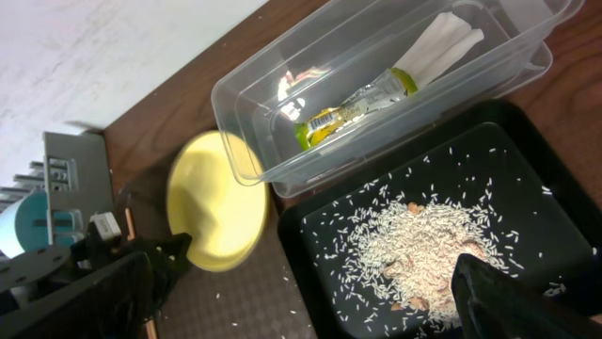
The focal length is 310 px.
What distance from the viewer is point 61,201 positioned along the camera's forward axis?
483 millimetres

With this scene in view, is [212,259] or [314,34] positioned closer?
[314,34]

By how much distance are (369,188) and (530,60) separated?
20.3 centimetres

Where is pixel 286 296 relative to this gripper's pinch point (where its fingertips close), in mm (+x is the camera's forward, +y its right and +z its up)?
(277, -14, -121)

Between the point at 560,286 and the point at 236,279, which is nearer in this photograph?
the point at 560,286

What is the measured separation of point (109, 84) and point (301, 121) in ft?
1.119

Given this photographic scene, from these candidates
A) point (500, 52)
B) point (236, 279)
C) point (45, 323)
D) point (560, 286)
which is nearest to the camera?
point (45, 323)

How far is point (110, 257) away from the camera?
0.371 m

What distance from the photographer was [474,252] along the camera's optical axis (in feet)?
0.964

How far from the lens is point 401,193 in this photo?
1.093 ft

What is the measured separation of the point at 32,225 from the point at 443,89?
59.0cm

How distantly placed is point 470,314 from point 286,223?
0.291 meters

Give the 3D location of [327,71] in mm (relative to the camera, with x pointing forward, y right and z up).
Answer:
(392, 38, 125)

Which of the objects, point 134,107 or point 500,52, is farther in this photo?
point 134,107

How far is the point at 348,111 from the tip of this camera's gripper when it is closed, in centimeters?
25.4

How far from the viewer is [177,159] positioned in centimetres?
47.3

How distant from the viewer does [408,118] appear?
0.988 ft

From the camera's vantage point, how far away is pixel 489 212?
0.295 metres

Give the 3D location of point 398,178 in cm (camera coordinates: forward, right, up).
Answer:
(33.7, 11.1, -1.1)

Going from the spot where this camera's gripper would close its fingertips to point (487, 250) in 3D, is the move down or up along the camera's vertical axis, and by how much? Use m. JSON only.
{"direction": "down", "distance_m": 0.044}

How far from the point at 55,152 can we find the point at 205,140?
0.275 metres

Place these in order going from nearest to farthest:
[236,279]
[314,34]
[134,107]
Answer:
[314,34] → [236,279] → [134,107]

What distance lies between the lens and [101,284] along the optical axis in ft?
0.239

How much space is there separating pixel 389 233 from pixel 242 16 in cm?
38.7

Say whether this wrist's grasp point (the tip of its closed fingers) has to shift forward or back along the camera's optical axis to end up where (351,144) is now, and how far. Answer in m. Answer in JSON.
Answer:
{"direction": "forward", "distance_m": 0.216}

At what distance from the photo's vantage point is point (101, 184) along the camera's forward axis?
1.804 feet

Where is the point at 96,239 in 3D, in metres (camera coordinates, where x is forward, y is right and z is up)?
(0.366, -0.244, -0.086)
